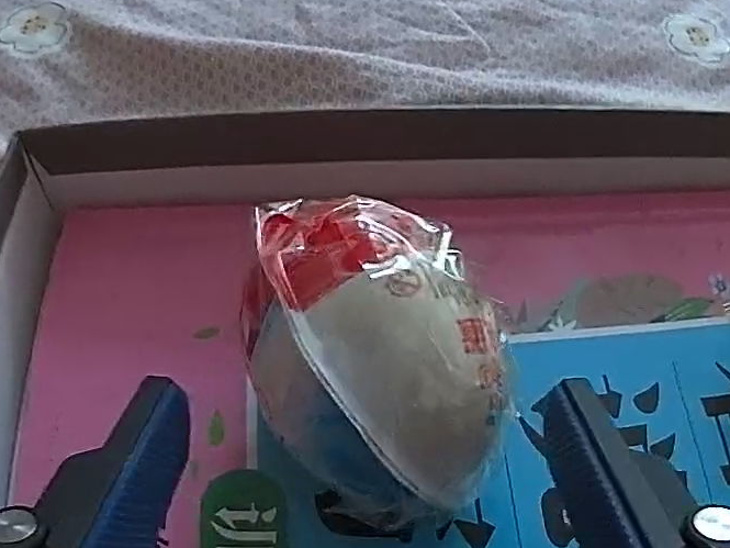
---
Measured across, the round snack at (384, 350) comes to 50 millimetres.
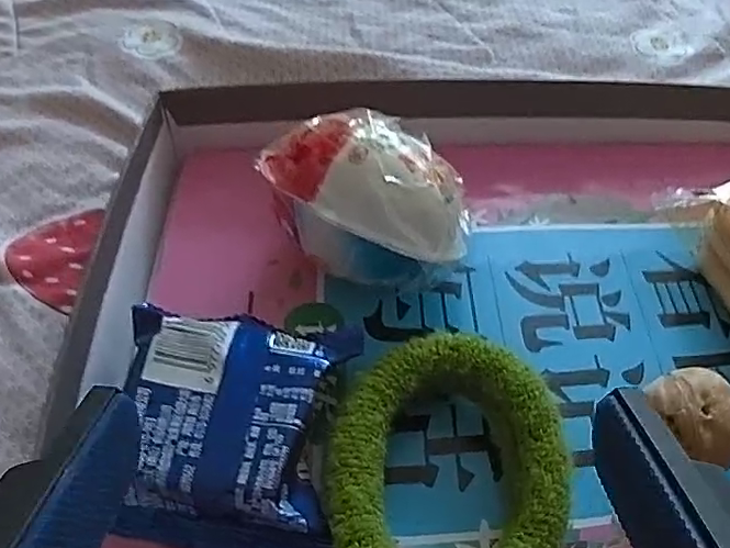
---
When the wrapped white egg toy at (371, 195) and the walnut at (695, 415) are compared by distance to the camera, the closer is the walnut.
